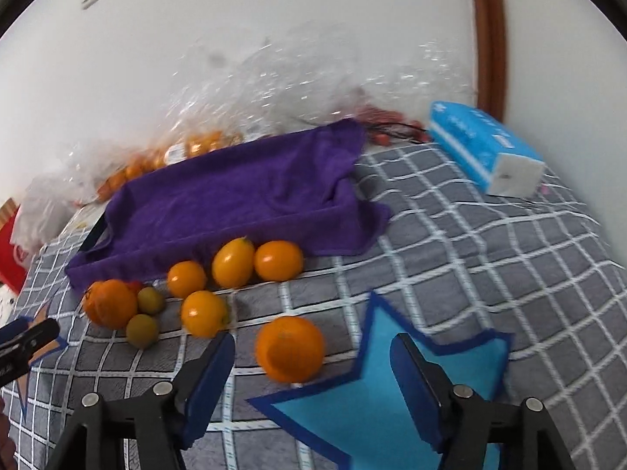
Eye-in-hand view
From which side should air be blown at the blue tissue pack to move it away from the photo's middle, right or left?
left
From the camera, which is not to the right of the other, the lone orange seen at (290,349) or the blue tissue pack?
the lone orange
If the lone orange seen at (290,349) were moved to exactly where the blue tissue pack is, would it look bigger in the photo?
no
